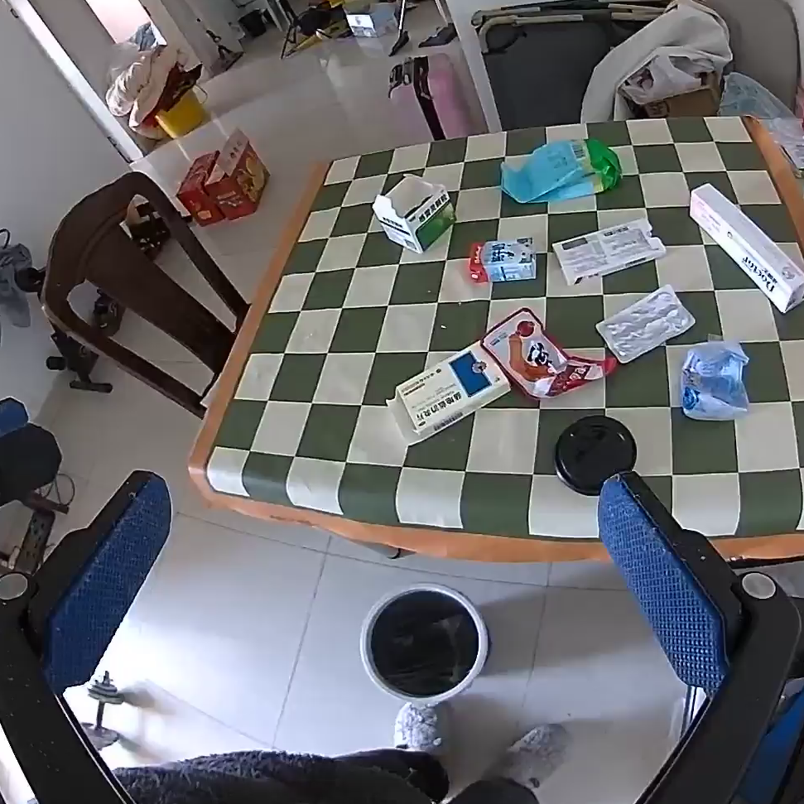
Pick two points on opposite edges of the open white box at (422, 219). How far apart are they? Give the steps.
True span ≈ 10.7 cm
Endpoints: (393, 185), (439, 239)
Span in pixels = √((439 - 393)² + (239 - 185)²) = 71 px
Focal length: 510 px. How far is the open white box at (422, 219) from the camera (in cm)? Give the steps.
Depth = focal length · true span / span in pixels = 510 · 10.7 / 71 = 76.9 cm
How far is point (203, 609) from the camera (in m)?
1.29
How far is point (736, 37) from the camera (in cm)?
91.4
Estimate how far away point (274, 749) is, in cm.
96.9
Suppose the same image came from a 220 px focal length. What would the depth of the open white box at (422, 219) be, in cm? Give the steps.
Depth = focal length · true span / span in pixels = 220 · 10.7 / 71 = 33.2 cm
